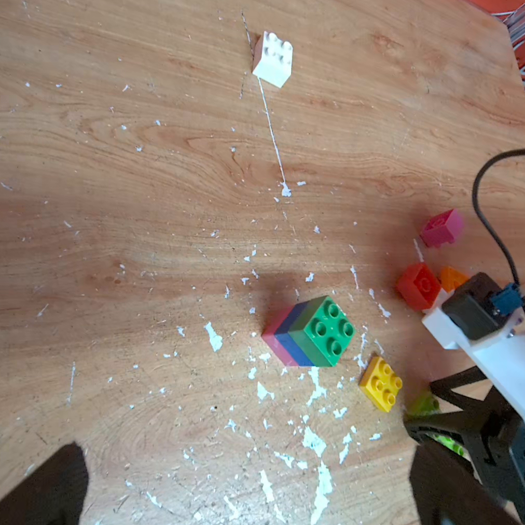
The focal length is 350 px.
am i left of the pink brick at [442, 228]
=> Yes.
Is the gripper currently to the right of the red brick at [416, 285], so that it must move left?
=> No.
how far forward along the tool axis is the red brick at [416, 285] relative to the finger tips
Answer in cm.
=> Approximately 22.9 centimeters.
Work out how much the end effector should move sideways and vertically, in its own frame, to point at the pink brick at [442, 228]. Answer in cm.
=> 20.5 centimeters to the right; 4.6 centimeters down.
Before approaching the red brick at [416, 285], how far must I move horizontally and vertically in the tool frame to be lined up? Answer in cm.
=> 16.3 centimeters to the right; 8.1 centimeters down.
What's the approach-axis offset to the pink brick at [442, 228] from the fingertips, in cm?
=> Approximately 28.0 centimeters.
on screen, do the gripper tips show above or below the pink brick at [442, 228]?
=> Below.
